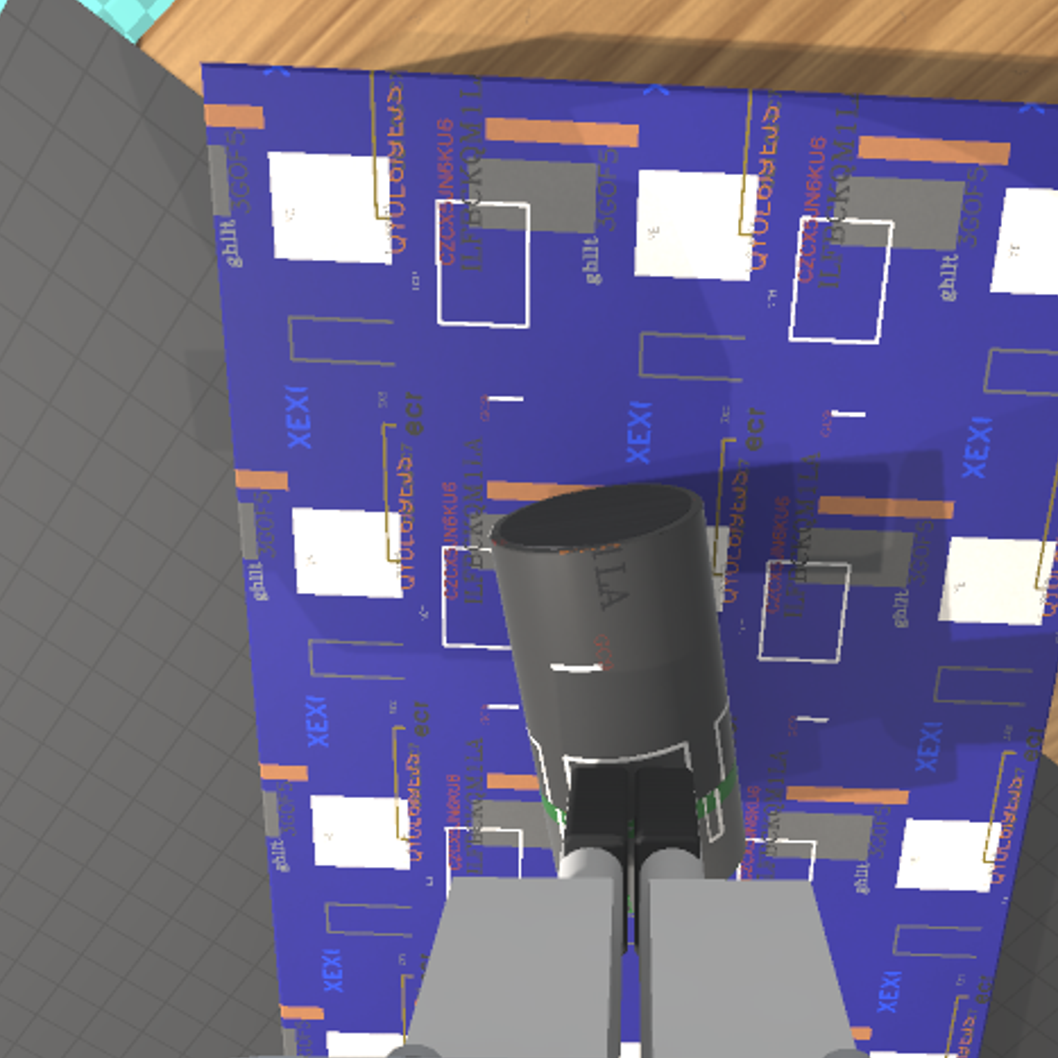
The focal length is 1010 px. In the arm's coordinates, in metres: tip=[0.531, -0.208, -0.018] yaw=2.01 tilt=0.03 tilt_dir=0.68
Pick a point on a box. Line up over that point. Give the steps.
Box: pixel (719, 354)
Spot straight below the gripper: (631, 815)
Error right in the picture ≈ 0.014 m
Error up in the picture ≈ 0.064 m
Picture right, in the arm's axes = (cos(yaw), sin(yaw)) = (cos(2.01), sin(2.01)) = (-0.425, 0.905)
Picture up, in the arm's axes = (-sin(yaw), cos(yaw)) = (-0.905, -0.425)
Move = error right × picture right + error up × picture up = 0.014 × (-0.425, 0.905) + 0.064 × (-0.905, -0.425) = (-0.064, -0.015) m
Target = tip + move = (0.531, -0.208) + (-0.064, -0.015) = (0.467, -0.223) m
Distance to move = √((-0.064)² + (-0.015)²) = 0.066 m
Already lined up (within 0.02 m)? 0.066 ≥ 0.02, so no
